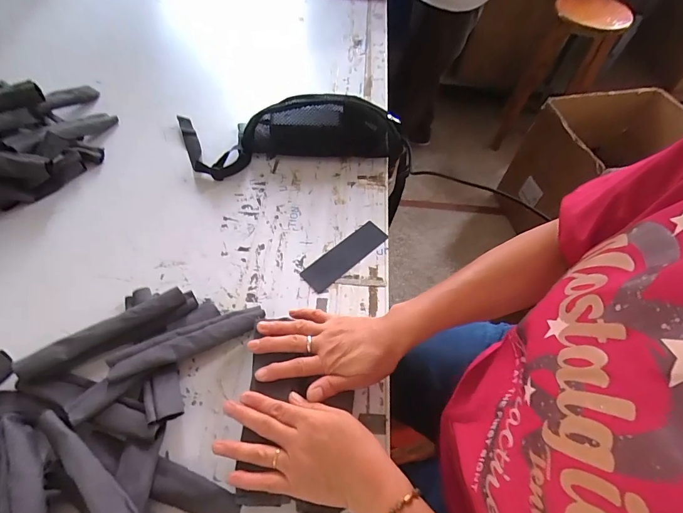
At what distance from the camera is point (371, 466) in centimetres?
34.9

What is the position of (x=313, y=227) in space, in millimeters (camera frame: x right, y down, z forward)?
(-45, -47, 591)

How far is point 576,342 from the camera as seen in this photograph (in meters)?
0.251

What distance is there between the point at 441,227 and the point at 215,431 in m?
1.356

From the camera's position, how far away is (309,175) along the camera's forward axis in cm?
66.0

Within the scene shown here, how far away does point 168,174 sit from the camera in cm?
64.7

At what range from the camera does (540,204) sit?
1452 millimetres

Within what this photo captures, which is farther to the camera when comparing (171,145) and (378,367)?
(171,145)

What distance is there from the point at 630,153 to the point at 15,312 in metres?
2.120

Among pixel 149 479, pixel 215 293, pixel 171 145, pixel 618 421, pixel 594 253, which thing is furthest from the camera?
pixel 171 145

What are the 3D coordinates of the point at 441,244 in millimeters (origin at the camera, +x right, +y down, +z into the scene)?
(423, -49, 1552)

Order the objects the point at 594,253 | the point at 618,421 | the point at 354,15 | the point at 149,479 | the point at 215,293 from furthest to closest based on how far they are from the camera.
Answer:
the point at 354,15
the point at 215,293
the point at 149,479
the point at 594,253
the point at 618,421

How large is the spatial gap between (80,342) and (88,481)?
0.152m

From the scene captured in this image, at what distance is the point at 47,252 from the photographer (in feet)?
1.787

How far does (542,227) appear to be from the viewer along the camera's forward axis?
0.425 metres

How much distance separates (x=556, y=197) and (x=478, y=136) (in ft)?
2.072

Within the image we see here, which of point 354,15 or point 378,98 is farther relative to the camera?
point 354,15

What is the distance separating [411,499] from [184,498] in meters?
0.232

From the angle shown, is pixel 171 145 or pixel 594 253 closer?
pixel 594 253

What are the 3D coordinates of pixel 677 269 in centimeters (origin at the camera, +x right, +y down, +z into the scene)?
(19.7, 0.8, 21.5)

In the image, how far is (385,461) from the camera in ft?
1.164

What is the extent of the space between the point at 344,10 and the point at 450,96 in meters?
0.940

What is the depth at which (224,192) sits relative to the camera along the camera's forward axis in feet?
2.040
